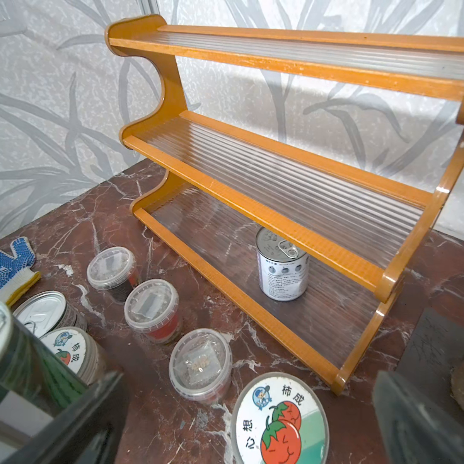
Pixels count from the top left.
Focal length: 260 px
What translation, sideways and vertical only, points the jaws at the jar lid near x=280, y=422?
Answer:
Slide 2.5 cm right and 15.0 cm down.
